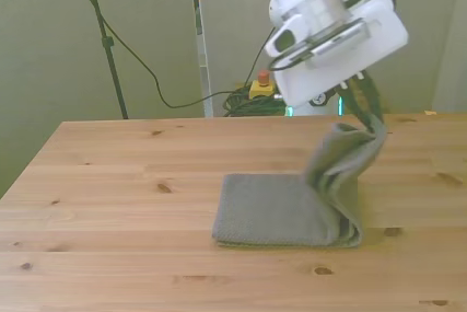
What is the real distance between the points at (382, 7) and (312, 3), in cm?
10.5
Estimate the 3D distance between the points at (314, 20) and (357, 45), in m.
0.078
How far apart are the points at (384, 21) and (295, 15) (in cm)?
12.7
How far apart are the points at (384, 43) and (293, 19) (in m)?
0.135
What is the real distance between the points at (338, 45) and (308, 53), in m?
0.045
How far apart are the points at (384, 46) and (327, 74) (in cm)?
8.9
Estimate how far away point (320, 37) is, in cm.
60.2
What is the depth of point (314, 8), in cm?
57.7
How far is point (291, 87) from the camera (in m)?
0.629
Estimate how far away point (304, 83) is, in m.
0.628
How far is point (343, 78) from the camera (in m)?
0.627
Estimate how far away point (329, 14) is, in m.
0.580
